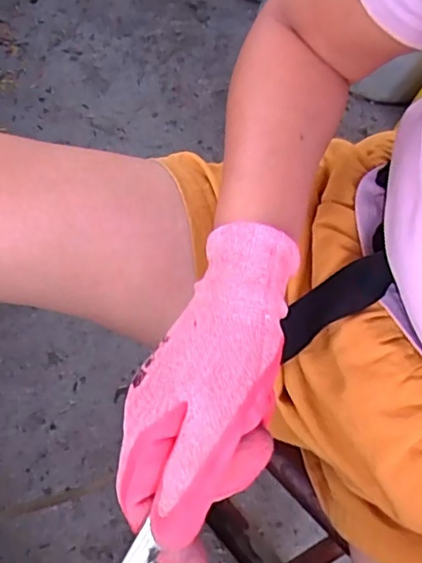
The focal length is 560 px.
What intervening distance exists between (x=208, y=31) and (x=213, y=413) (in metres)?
1.161

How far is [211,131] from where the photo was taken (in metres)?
1.110

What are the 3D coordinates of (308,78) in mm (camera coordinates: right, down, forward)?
(60, -126, 343)

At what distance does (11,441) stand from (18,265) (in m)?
0.545

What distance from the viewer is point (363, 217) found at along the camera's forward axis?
397 mm

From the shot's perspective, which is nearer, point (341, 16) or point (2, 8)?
point (341, 16)

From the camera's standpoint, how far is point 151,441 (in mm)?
253

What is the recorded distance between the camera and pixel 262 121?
326mm

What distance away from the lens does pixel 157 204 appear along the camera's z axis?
391 millimetres

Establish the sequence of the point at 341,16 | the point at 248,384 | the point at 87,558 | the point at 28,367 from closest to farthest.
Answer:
the point at 248,384 < the point at 341,16 < the point at 87,558 < the point at 28,367

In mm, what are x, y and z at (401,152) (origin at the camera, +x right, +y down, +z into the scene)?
(120, -82, 362)

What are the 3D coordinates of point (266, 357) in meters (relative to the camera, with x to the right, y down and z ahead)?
(0.023, 0.032, 0.254)

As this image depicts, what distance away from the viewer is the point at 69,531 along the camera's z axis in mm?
796

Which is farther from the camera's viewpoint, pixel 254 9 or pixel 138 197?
pixel 254 9

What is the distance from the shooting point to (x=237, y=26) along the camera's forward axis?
48.57 inches

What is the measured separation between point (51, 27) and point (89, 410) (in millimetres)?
826

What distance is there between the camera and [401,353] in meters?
0.353

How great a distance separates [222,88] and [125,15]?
293 mm

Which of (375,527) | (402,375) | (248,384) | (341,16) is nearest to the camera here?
(248,384)

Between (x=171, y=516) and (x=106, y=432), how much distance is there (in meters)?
0.646

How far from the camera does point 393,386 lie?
0.349m

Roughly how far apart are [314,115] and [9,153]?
19.6 cm

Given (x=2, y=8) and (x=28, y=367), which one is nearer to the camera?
(x=28, y=367)
